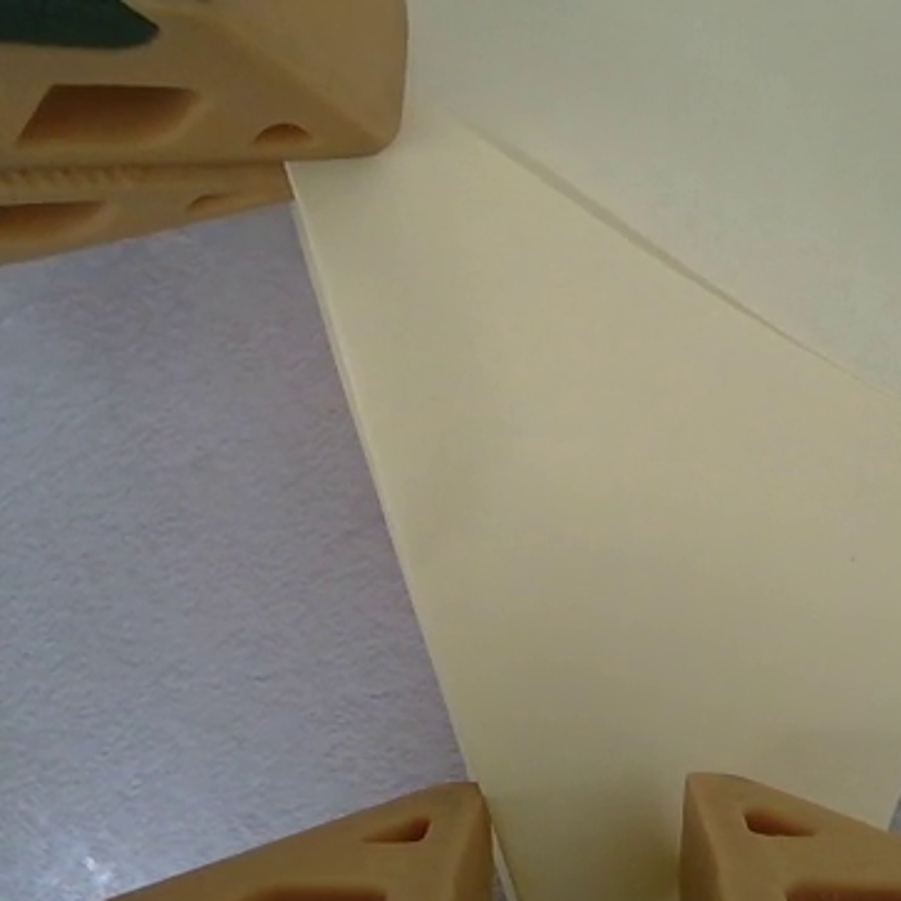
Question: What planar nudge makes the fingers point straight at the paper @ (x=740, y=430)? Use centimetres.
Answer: right by 1.7 / up by 2.5

